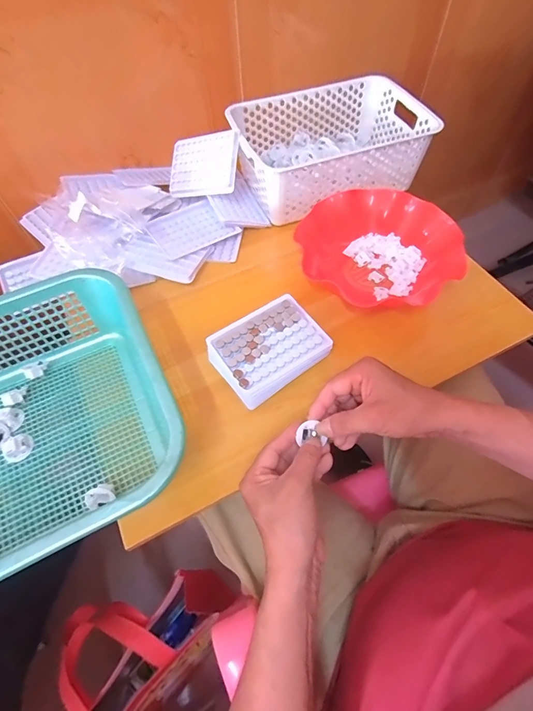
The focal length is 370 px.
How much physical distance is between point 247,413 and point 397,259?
1.117 ft

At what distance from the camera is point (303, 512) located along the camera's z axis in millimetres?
328

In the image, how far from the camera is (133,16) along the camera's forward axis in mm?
520

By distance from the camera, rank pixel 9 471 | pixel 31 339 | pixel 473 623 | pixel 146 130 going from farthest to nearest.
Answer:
pixel 146 130 → pixel 31 339 → pixel 9 471 → pixel 473 623

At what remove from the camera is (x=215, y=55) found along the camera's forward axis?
0.595 m

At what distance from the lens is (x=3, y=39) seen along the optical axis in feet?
1.592

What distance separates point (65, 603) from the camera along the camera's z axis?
2.337 feet

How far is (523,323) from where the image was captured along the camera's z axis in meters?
0.515

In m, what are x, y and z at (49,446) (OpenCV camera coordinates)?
(-0.258, 0.108, 0.436)

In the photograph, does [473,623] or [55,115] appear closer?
[473,623]

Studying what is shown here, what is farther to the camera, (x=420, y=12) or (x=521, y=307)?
(x=420, y=12)

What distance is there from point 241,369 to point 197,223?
0.984 ft

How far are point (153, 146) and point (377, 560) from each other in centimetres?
73.4

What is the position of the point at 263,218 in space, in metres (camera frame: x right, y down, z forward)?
(-0.005, -0.239, 0.634)

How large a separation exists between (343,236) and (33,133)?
0.513m

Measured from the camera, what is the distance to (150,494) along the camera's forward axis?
308mm

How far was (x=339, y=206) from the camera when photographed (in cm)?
56.9

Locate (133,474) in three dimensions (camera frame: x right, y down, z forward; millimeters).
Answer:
(-152, 135, 416)

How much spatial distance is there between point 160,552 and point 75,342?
0.556 metres

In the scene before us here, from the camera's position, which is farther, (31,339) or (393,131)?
(393,131)

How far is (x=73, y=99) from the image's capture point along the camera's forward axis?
56.7 cm

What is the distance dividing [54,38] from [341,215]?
0.475 m

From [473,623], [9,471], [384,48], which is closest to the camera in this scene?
[473,623]
